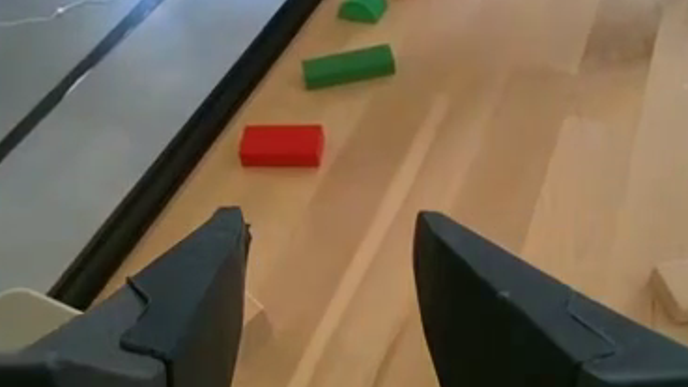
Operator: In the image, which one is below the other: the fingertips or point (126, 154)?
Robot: The fingertips.
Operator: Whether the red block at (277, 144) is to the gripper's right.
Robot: Nope.
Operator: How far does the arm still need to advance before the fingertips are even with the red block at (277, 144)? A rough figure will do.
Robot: Around 33 cm.
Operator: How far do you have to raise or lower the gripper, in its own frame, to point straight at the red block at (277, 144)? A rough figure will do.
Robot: Down by 11 cm.
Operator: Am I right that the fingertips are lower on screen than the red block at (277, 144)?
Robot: Yep.
